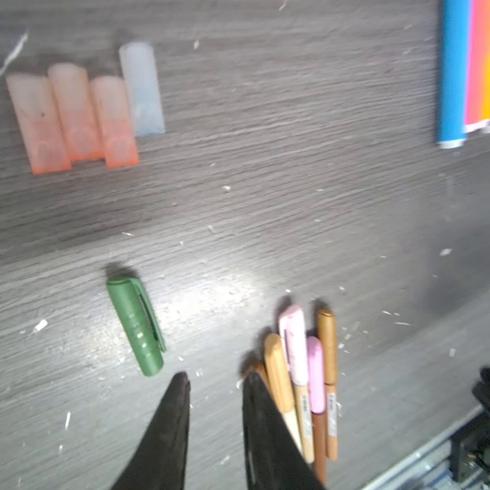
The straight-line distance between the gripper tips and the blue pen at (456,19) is 26.9 cm.
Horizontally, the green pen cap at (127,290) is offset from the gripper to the left.
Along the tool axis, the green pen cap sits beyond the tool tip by 5.4 cm.
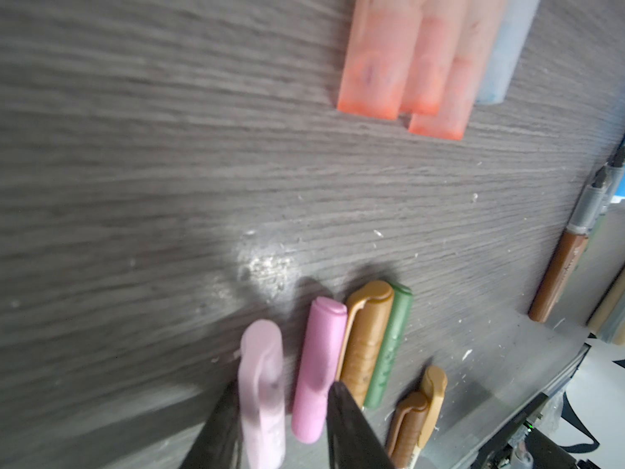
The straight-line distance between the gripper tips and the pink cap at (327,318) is 3.1 cm.
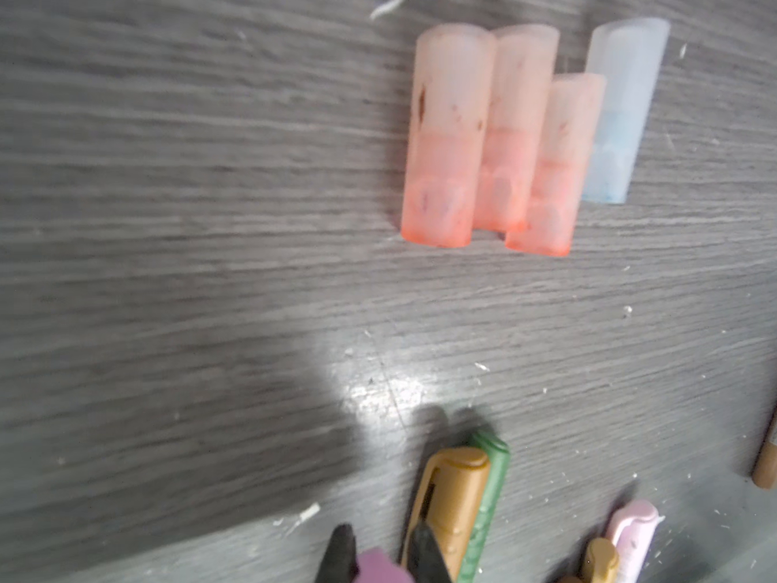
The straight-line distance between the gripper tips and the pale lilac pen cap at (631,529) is 13.7 cm.
